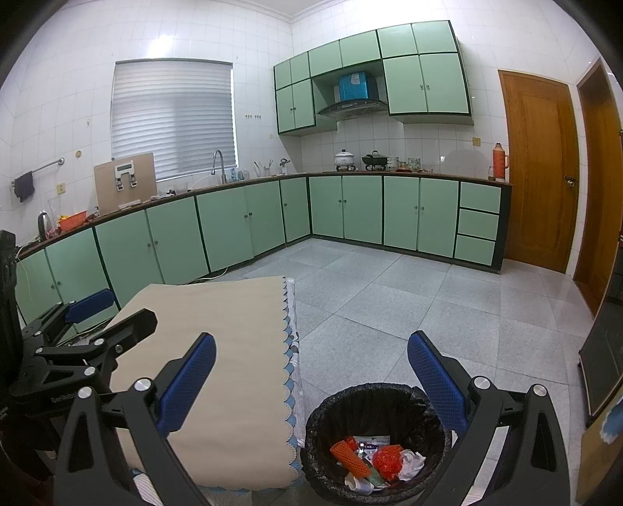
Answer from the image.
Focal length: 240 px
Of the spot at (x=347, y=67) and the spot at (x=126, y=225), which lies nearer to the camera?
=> the spot at (x=126, y=225)
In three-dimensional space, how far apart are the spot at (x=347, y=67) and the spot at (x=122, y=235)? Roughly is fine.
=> 2.7 m
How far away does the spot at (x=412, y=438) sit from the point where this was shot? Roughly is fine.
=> 0.5 m
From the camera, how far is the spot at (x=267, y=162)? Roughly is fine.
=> 2.8 m
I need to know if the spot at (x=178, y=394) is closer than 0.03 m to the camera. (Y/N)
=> N
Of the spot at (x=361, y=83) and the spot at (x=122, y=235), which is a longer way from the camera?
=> the spot at (x=361, y=83)
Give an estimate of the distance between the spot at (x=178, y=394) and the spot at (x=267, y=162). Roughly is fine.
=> 3.1 m
